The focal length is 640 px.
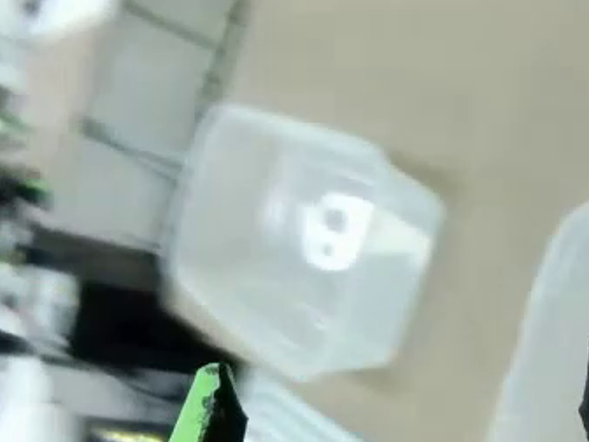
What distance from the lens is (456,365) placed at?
1.676 ft

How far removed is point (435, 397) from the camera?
52.1cm

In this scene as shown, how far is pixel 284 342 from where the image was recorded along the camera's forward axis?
2.284 ft

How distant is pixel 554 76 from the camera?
506mm

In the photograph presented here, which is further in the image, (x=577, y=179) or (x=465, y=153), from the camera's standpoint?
(x=465, y=153)

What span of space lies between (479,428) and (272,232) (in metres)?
0.39

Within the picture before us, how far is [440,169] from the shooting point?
58.6 cm

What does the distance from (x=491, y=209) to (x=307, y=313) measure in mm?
252

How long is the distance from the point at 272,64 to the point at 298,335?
0.42 metres

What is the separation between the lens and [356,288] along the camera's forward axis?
594mm

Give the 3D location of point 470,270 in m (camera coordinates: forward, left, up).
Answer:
(0.524, -0.149, -0.043)

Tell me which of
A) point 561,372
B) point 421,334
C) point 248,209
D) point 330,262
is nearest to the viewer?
point 561,372

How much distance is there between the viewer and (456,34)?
2.039 feet

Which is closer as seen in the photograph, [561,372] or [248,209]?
[561,372]

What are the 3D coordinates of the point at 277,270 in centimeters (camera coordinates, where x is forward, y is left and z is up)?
(75.7, 2.1, -5.9)

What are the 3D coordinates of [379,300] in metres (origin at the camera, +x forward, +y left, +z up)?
(0.587, -0.078, -0.075)

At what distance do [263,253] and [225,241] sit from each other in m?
0.10

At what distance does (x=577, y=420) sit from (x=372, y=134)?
38.3 centimetres

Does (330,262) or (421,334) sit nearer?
(421,334)

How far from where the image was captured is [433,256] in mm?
567

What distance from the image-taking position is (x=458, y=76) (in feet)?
1.97

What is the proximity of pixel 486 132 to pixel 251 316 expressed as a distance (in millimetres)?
363

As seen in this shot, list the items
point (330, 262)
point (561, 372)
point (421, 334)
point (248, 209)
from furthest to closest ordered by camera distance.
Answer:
point (248, 209) → point (330, 262) → point (421, 334) → point (561, 372)
